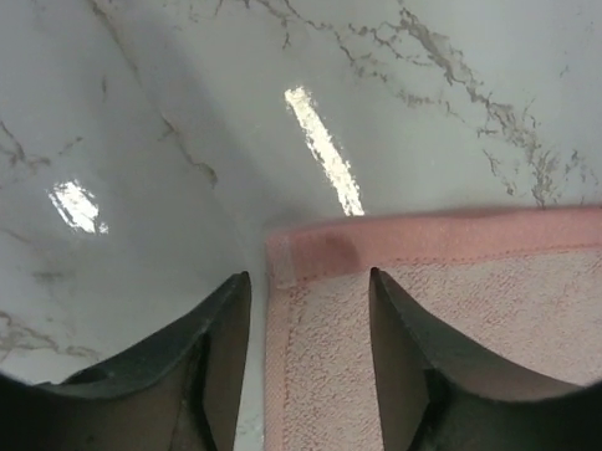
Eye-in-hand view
How far across, left or right, is the pink towel at pixel (586,296) from the jaws?
(1) right by 4.5 in (2) left by 4.5 in
(1) right by 4.5 in

I need the approach-axis distance from the fingertips to the pink towel at pixel (586,296).
(1) 1.3 in (2) 0.9 in
(2) 0.9 in

